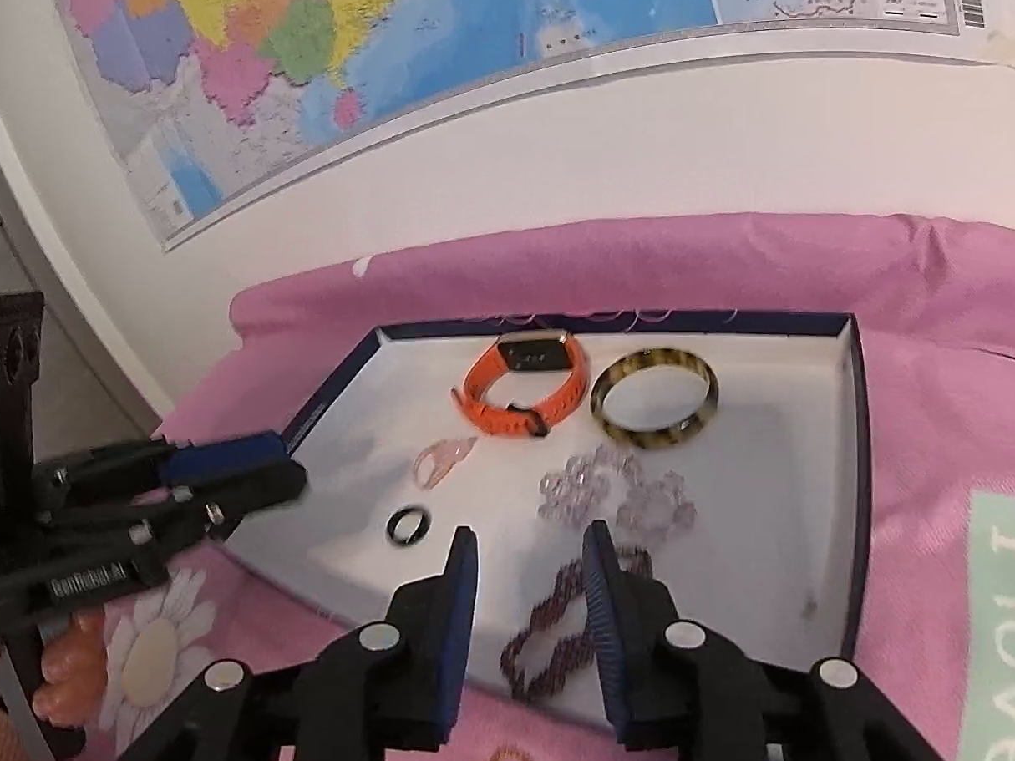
### If you reflected this image in a mirror held along its bottom edge, would the reflection show the orange watch @ (524, 352) to the left or right of the map @ (296, 31)?
right

### If this photo were flipped left to right, would the orange watch @ (524, 352) appear to the right or left of the map @ (296, 31)?
left

